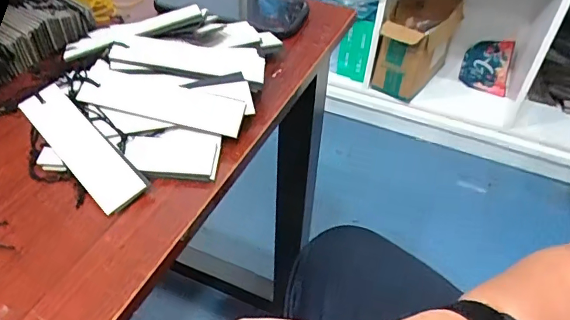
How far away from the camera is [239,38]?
1.451 feet

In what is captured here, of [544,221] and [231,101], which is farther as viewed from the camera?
[544,221]

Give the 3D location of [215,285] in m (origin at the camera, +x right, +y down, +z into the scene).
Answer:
(-0.166, 0.300, 1.102)

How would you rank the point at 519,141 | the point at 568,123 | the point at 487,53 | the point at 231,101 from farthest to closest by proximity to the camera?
the point at 487,53, the point at 568,123, the point at 519,141, the point at 231,101

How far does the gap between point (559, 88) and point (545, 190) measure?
395 millimetres

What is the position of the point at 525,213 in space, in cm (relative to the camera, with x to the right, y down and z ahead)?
(91.6, 20.4, 175.1)

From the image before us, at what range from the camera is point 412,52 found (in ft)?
5.154

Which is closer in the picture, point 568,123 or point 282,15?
point 282,15

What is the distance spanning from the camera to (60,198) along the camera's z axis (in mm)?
320

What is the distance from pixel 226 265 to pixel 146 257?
823mm

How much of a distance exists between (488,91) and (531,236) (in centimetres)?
61.2

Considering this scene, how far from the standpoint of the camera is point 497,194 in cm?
172.5

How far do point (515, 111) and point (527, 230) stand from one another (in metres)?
0.466

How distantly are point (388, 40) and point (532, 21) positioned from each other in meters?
0.820

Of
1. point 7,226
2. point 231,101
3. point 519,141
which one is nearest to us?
point 7,226

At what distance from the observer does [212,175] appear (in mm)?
337

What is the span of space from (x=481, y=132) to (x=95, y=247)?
163.0 cm

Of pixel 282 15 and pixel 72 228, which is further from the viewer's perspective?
pixel 282 15

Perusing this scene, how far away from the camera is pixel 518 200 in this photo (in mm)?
1728

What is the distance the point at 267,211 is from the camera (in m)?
1.189

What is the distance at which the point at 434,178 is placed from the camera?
1.716 meters

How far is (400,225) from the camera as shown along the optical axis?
1.855 m

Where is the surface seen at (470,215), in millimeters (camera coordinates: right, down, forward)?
(721, 217, 1786)
